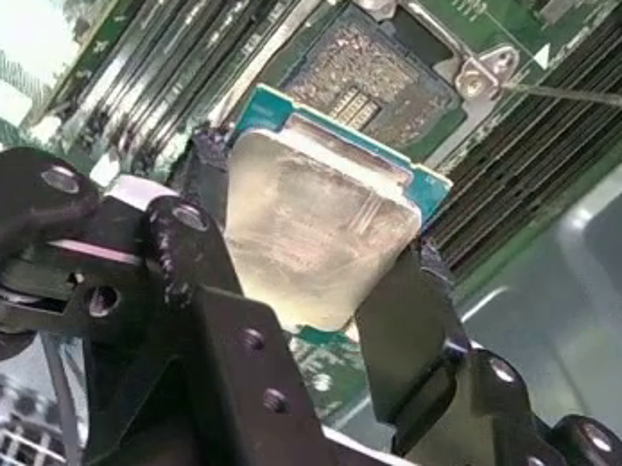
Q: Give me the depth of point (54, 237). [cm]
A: 9.6 cm
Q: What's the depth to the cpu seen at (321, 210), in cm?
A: 14.5 cm
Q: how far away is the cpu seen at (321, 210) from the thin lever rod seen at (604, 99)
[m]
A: 0.151 m
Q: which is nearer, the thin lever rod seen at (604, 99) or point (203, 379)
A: point (203, 379)
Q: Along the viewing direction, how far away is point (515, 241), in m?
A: 0.281 m
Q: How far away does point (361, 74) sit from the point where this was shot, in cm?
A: 23.8 cm
